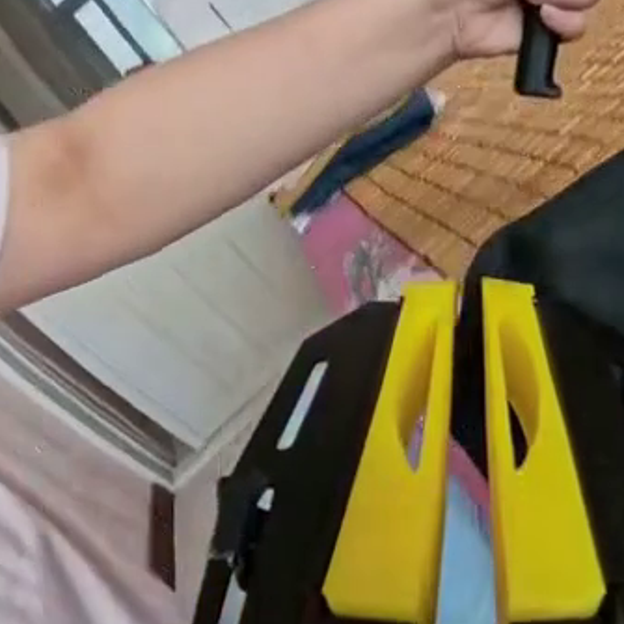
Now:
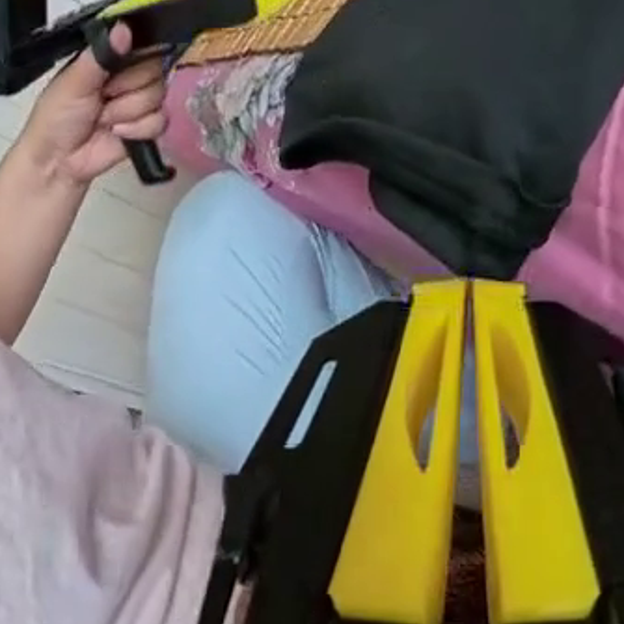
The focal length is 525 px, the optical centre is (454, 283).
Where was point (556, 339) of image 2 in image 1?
on the gripper
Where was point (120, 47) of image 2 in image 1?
moved
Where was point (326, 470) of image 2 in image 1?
on the gripper
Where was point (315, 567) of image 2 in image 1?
on the gripper
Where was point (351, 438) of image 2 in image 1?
on the gripper
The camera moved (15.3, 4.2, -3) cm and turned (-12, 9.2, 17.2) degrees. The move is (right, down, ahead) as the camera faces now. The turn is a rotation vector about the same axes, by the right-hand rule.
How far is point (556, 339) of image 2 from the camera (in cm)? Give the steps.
Match in image 1: it moves with the camera, so can't triangulate
Estimated depth ≈ 9.9 cm
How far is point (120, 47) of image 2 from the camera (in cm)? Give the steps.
Match in image 1: it moved, so can't triangulate
Estimated depth ≈ 24.5 cm
